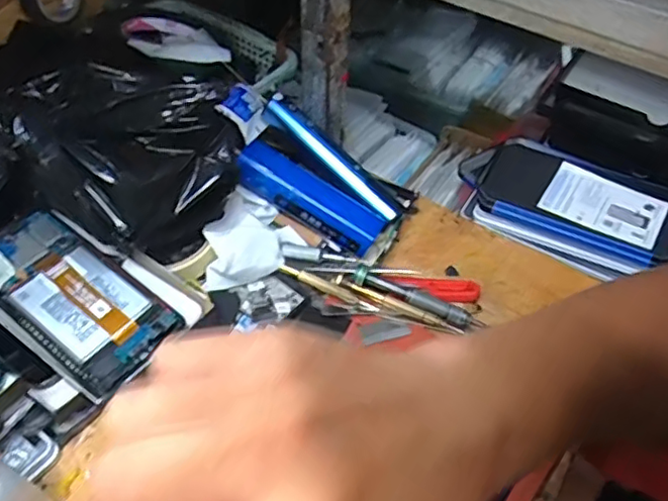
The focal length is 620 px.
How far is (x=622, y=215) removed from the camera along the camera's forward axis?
536 millimetres

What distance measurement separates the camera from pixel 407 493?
0.184m

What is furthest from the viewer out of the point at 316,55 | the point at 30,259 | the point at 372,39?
the point at 372,39

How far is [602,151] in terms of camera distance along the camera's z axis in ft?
1.879

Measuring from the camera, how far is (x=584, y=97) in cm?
55.0

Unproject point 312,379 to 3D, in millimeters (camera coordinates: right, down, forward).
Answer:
(-6, 40, 194)

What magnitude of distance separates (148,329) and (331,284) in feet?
0.473

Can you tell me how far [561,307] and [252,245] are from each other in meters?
0.255

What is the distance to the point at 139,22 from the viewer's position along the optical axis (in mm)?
596

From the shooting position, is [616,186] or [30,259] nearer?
[30,259]

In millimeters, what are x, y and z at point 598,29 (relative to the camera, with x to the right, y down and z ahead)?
(168, -140, 382)

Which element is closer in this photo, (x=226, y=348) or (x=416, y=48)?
(x=226, y=348)

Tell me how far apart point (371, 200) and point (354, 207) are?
25 mm

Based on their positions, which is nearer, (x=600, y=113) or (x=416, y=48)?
(x=600, y=113)

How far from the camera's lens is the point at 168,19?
2.001 ft

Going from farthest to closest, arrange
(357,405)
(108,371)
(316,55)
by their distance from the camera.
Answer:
(316,55) > (108,371) > (357,405)

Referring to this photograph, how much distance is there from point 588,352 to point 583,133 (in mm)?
369

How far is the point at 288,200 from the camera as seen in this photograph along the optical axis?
50.0 cm

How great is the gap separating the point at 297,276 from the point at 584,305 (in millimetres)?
242

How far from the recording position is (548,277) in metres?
0.509

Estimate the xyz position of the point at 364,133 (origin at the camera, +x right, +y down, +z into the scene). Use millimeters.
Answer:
(38, -144, 755)

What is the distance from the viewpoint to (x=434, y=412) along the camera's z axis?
0.691 ft

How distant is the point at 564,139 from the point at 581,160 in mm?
30
